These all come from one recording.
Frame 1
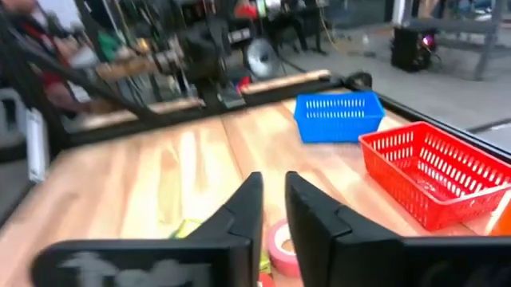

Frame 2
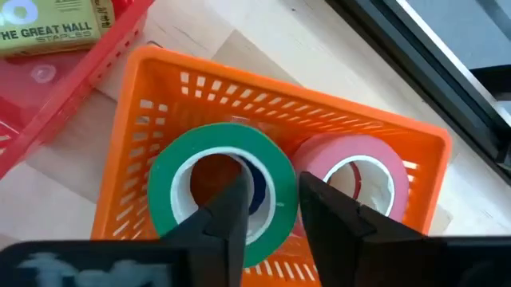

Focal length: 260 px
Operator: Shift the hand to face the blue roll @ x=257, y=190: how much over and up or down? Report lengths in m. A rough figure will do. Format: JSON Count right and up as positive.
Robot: {"right_m": -0.01, "up_m": 0.00}
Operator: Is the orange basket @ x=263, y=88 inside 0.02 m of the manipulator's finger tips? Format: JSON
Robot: {"result": false}
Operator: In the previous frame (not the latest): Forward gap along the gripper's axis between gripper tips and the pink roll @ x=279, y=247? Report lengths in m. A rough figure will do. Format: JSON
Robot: {"result_m": 0.13}
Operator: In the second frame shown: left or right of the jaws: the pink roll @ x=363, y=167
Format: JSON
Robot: {"result": "right"}
